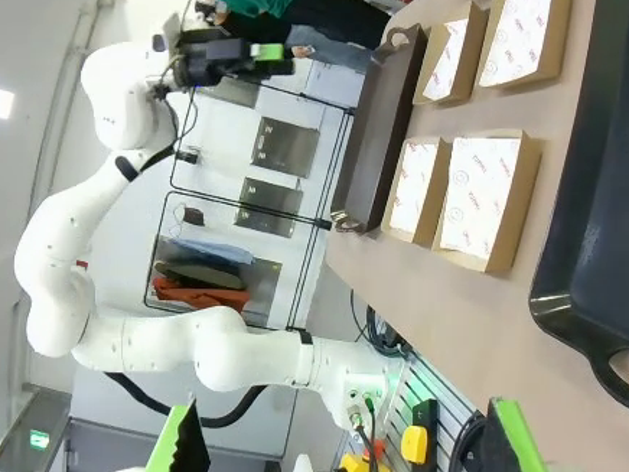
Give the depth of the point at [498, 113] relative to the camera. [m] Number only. 0.568
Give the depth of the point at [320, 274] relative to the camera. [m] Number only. 4.471
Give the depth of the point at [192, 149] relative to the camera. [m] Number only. 4.270
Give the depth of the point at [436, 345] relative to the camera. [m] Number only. 0.586
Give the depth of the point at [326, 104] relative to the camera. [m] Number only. 4.419
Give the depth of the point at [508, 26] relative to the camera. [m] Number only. 0.541
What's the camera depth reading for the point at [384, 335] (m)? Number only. 1.034
